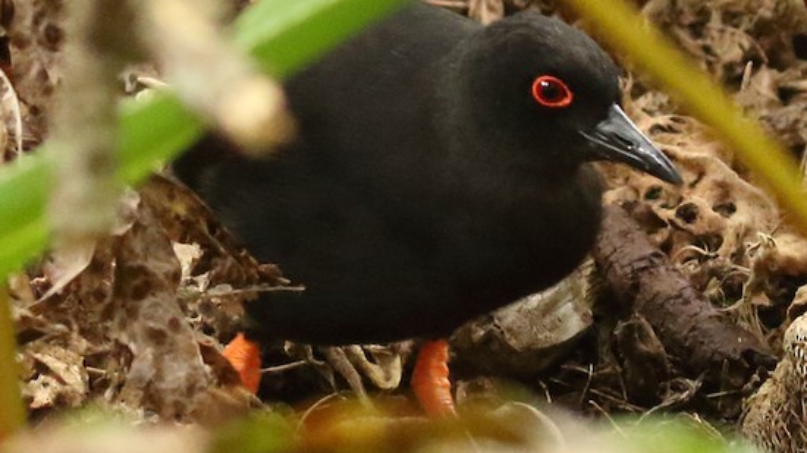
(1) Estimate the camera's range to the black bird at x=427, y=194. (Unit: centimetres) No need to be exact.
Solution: 56 centimetres
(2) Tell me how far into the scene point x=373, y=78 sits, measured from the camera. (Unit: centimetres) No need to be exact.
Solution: 56 centimetres
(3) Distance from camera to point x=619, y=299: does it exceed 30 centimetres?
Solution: yes
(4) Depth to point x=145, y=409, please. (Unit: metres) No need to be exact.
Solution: 0.41 metres
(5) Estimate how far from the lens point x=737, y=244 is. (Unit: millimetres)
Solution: 558 millimetres
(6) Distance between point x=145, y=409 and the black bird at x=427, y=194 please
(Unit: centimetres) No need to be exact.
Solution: 15 centimetres
